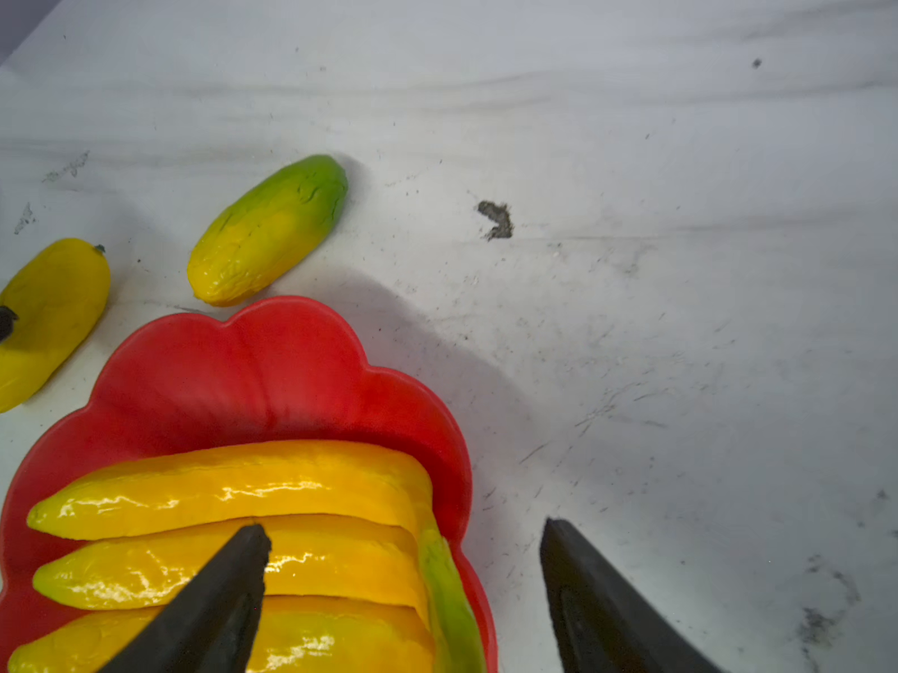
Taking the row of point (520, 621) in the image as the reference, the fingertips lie above it.
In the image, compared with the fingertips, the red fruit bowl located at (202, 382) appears higher.
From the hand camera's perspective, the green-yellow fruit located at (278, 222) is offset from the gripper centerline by 1.4 in up.
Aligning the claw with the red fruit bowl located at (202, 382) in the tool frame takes 4.6 in left and 1.7 in down.
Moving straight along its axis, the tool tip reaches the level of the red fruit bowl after 5.1 in.
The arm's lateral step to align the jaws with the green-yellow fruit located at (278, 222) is 2.8 in left.
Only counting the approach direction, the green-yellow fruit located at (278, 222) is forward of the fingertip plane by 6.8 in.
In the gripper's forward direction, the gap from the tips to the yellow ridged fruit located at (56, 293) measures 6.7 in.
